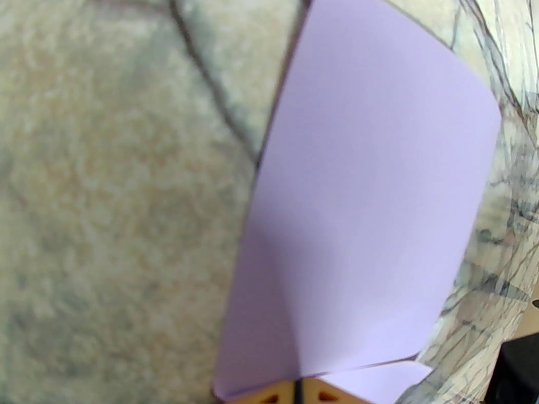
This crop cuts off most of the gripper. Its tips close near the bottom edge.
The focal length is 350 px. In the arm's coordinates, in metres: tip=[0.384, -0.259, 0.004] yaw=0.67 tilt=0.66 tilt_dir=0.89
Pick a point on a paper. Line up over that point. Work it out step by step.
Paper: pixel (359, 200)
Where the gripper would land: (279, 379)
Gap right in the picture ≈ 0.020 m
Gap up in the picture ≈ 0.052 m
Picture right, in the arm's axes = (cos(yaw), sin(yaw)) = (cos(0.67), sin(0.67)) = (0.784, 0.621)
Picture up, in the arm's axes = (-sin(yaw), cos(yaw)) = (-0.621, 0.784)
Move = gap right * picture right + gap up * picture up = 0.020 * (0.784, 0.621) + 0.052 * (-0.621, 0.784) = (-0.017, 0.053) m
Goal = tip + move = (0.384, -0.259) + (-0.017, 0.053) = (0.367, -0.206) m
Length of the move = sqrt((-0.017)^2 + 0.053^2) = 0.056 m
Lined up already (within 0.02 m)? 0.056 >= 0.02, so no
